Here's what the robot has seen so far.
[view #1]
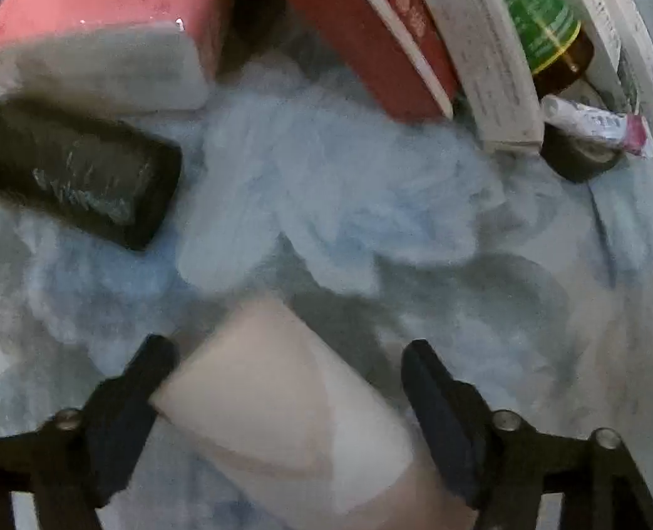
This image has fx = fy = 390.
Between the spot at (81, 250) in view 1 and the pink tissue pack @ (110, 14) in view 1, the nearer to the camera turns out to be the pink tissue pack @ (110, 14) in view 1.
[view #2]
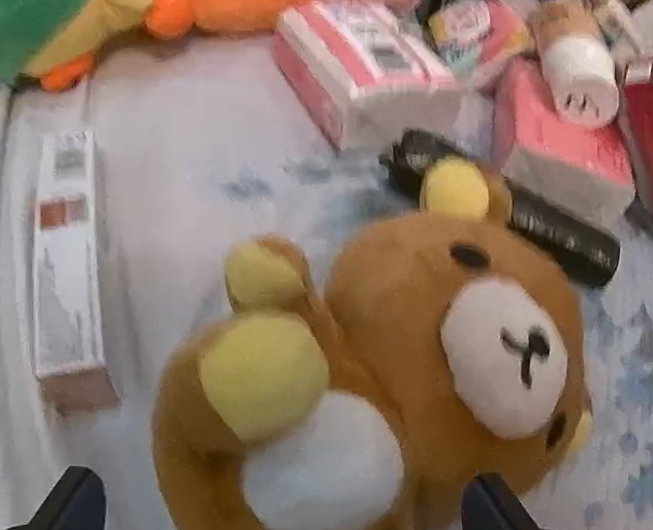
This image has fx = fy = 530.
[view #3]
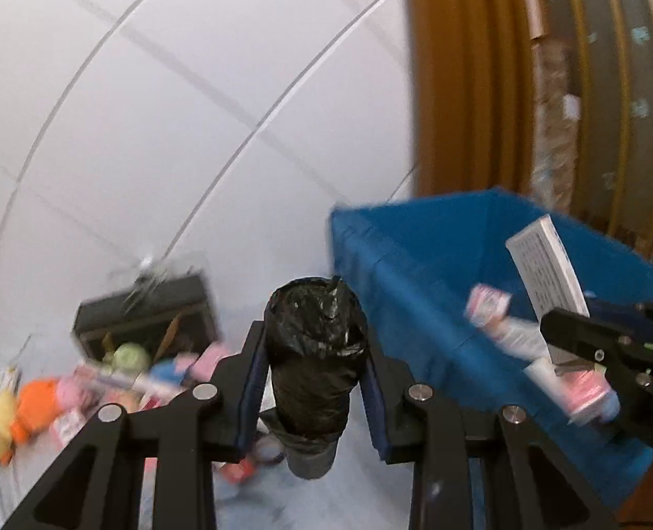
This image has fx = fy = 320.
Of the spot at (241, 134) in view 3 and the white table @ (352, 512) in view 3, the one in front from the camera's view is the white table @ (352, 512) in view 3.
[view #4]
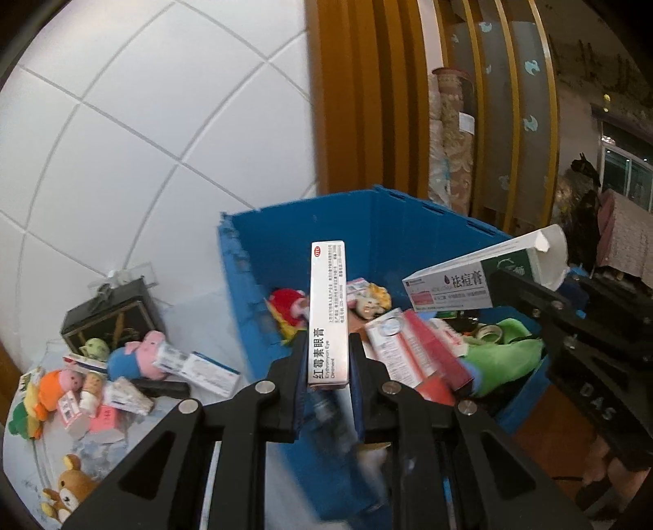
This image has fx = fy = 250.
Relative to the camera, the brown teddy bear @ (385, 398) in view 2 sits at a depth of 16 cm.
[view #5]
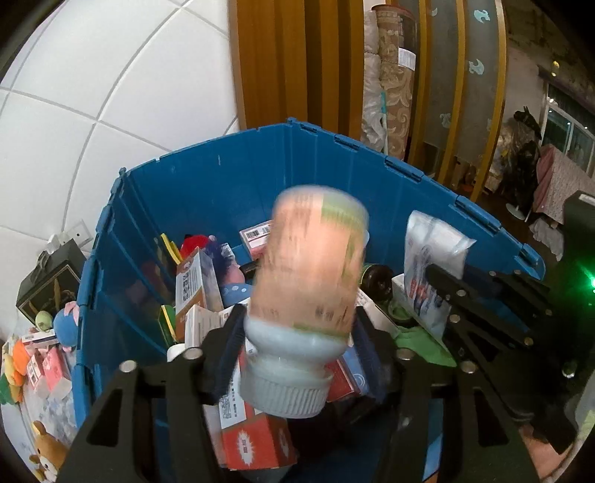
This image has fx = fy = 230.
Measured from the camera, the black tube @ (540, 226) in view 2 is 29 cm away.
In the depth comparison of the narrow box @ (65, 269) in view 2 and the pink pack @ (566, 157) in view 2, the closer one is the narrow box.
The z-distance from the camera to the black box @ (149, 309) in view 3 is 50 cm.
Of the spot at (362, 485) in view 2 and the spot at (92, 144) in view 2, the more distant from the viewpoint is the spot at (92, 144) in view 2.
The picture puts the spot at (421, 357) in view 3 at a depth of 31 cm.
